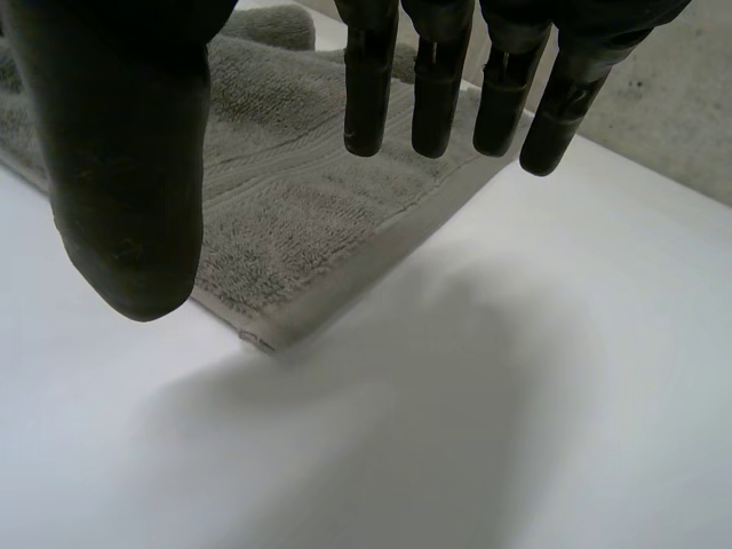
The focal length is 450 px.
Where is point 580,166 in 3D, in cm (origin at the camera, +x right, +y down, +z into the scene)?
(22.6, -10.8, 46.4)

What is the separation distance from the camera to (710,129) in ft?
1.604

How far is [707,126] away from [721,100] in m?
0.027

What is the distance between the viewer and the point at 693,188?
514 mm

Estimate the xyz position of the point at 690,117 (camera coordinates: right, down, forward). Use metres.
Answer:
(0.366, -0.172, 0.498)

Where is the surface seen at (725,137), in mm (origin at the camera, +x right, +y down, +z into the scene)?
(393, -144, 483)

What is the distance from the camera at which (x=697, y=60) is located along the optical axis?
0.480m

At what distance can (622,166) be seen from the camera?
1.668 ft

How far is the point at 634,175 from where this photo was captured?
1.622 feet

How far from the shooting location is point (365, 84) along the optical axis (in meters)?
0.145

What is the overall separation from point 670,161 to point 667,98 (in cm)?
7.1

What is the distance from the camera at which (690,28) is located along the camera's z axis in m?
0.477

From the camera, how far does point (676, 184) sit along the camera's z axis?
51.1 cm

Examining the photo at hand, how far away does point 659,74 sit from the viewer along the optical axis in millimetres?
505
